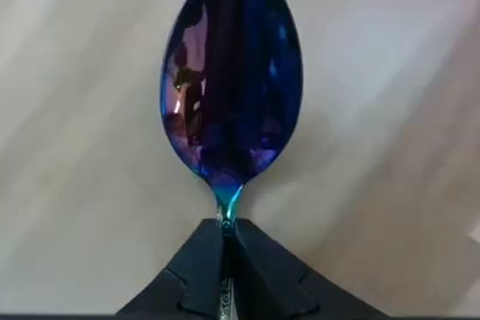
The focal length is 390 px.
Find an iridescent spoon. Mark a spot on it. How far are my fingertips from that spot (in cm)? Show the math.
Where the fingertips would meet: pixel (230, 239), depth ≈ 11.0 cm
Iridescent spoon: pixel (232, 78), depth ≈ 9.6 cm
Ahead = object depth - fingertip depth = 9.6 - 11.0 = -1.4 cm
Right of the fingertips ≈ -0.1 cm
Down from the fingertips ≈ -4.2 cm
Total distance = √(ahead² + right² + down²) = √((-1.4)² + (-0.1)² + (-4.2)²) = 4.4 cm
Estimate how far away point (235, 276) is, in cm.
9.1
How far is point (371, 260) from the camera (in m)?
0.11
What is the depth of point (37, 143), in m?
0.12
